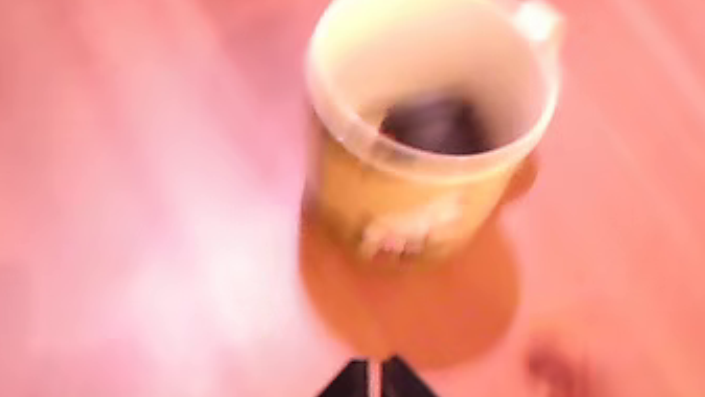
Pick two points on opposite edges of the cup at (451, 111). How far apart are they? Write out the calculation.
Actual size: about 7.3 cm
Edge pixels: (312, 111), (553, 111)
Size in the image = 553 - 312 = 241 px
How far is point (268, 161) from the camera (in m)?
0.368
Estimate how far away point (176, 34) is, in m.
0.396
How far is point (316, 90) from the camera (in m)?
0.292
